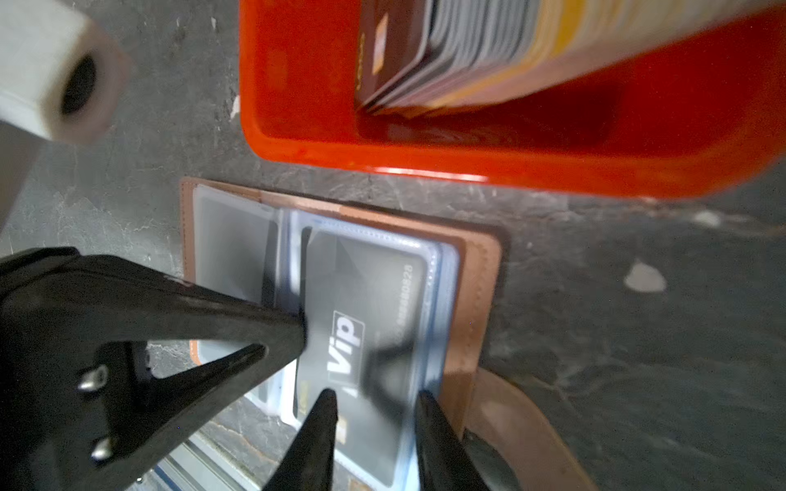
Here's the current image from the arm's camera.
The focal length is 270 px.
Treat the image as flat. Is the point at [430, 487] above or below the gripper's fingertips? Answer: Below
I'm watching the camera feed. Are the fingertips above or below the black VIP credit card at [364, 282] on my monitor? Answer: Below
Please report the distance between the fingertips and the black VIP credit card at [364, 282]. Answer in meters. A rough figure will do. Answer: Approximately 0.04 m
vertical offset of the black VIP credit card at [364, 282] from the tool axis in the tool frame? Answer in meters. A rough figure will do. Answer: Up by 0.03 m
